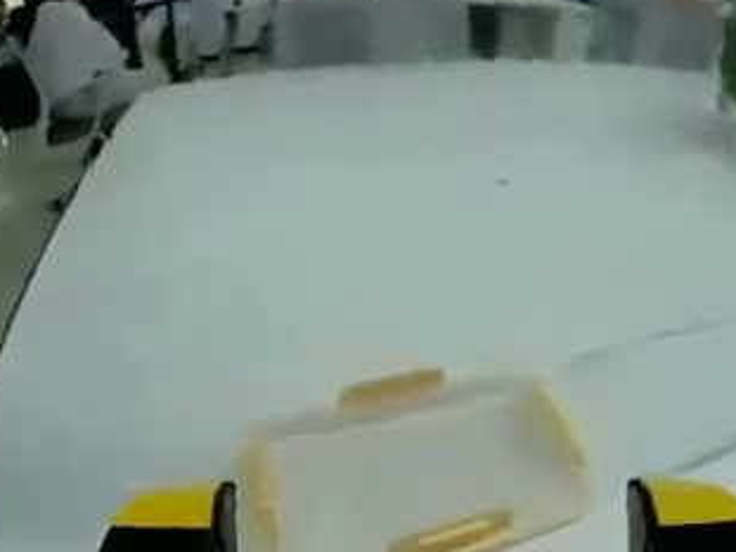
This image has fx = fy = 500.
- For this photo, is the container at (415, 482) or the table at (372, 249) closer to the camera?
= container
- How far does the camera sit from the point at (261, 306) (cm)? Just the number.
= 37.8
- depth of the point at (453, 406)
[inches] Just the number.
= 11.6
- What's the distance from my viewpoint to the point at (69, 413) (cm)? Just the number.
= 29.4
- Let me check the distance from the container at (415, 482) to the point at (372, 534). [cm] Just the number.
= 3.9
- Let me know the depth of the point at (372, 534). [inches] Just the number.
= 9.1
